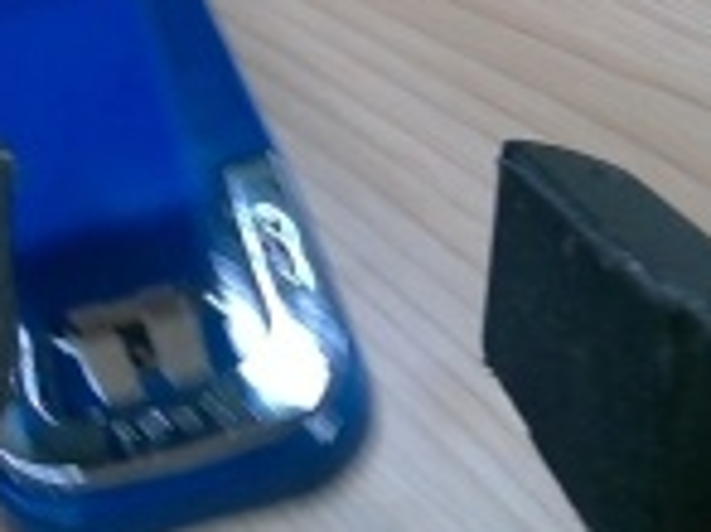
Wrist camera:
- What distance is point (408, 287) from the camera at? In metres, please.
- Close to 0.173 m.
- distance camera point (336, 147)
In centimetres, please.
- The camera is 19.0 cm from point (336, 147).
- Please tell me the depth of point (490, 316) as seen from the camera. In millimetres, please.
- Roughly 108 mm from the viewpoint.
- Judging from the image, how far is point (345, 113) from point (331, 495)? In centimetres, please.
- Best guess: 7.3 cm.
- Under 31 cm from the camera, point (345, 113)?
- yes
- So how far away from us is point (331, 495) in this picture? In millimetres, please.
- Around 153 mm.
